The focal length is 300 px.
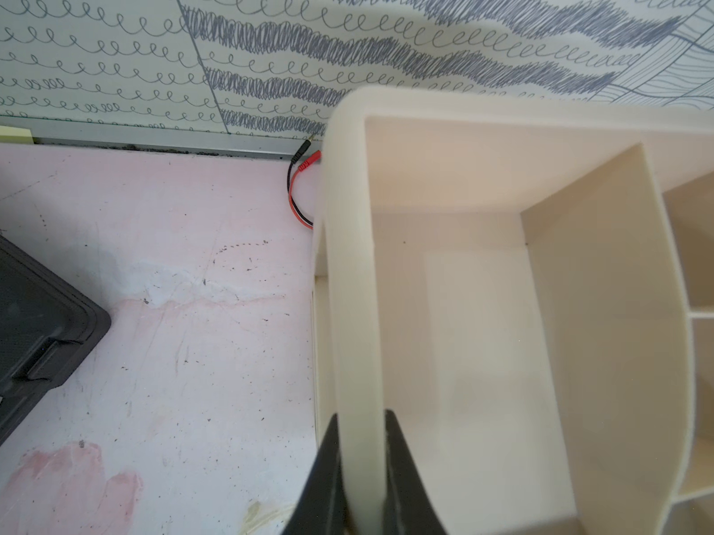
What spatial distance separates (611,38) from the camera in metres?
0.256

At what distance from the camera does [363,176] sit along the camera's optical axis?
8.0 centimetres

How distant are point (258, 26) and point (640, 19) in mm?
317

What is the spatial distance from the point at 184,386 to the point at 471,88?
0.408 meters

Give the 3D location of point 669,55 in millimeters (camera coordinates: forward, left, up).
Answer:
(274, -296, 189)

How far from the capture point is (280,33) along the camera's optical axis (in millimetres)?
249

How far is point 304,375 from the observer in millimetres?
324

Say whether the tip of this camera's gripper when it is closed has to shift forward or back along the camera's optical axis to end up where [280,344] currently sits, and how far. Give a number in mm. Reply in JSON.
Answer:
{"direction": "forward", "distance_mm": 229}

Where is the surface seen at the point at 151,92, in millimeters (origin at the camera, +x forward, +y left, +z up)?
(309, 210, 168)

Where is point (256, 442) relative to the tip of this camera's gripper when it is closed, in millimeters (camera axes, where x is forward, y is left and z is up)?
(208, 102, -115)

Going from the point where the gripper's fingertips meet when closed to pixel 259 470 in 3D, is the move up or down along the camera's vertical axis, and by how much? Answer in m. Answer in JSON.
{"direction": "down", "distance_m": 0.137}

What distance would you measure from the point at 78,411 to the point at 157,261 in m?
0.144

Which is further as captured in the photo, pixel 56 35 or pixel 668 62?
pixel 668 62

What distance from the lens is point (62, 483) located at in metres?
0.275

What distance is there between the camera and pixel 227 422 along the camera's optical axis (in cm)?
30.4

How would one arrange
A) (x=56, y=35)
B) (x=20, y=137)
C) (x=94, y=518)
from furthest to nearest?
(x=20, y=137) → (x=94, y=518) → (x=56, y=35)

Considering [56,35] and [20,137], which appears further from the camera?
[20,137]

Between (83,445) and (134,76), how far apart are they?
0.325 metres

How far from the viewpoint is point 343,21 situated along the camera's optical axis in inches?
9.43

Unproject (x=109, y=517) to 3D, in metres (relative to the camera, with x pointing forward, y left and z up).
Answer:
(0.276, 0.219, -0.208)

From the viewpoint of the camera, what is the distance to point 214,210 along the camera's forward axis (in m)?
0.340

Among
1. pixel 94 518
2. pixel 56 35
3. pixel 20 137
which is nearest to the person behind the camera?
pixel 56 35

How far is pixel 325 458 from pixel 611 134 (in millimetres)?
129

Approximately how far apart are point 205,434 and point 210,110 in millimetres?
319

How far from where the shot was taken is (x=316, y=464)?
0.074 m

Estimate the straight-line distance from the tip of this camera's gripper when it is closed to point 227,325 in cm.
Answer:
26.3

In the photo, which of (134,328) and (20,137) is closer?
(134,328)
